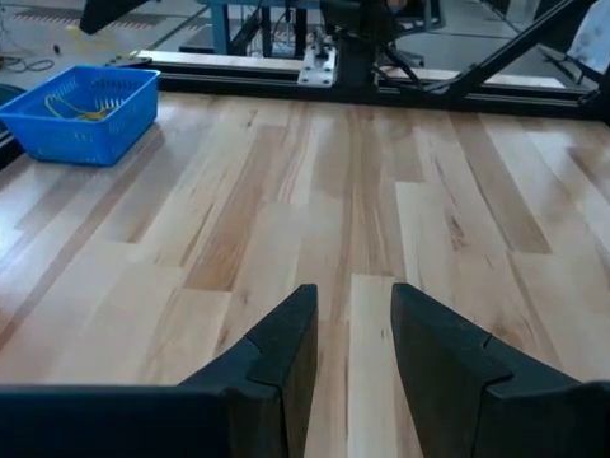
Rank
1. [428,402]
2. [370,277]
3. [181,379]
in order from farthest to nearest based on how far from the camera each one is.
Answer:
[370,277] > [181,379] > [428,402]

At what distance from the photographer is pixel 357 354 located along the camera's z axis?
26.6cm

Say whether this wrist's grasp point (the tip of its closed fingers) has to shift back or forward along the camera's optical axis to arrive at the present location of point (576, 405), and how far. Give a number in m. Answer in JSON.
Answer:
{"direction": "back", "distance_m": 0.069}

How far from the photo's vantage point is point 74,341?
272 mm

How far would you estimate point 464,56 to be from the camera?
121.71 inches

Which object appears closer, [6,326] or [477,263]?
[6,326]

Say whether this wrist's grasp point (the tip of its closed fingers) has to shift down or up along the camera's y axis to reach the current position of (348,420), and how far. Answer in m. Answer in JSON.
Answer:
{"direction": "down", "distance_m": 0.089}

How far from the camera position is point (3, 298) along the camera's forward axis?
300 mm

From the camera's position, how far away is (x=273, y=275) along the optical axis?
323mm

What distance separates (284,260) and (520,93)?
1.579 ft

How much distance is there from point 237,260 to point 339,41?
0.37 m

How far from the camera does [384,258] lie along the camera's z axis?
0.34 meters

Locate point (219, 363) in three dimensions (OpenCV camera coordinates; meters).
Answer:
(-0.013, 0.021, 0.064)

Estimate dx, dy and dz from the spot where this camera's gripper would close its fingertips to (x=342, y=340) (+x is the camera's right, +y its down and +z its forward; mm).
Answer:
(11, 55, 167)

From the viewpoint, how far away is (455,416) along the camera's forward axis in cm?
6.7

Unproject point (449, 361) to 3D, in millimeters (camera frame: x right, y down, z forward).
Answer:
(24, 22, 68)

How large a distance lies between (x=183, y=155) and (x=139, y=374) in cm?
27.4

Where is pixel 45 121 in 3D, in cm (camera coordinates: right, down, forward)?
(-25.0, -10.4, 40.5)

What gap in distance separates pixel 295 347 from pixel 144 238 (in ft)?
1.04

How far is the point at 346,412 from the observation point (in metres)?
0.23

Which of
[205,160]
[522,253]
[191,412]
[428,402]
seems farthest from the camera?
[205,160]

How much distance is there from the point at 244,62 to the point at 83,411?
0.71 meters

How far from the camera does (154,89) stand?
50.9 cm

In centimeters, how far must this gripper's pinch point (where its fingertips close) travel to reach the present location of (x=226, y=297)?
21.0

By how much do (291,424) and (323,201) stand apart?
0.34 metres

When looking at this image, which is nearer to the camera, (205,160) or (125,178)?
(125,178)
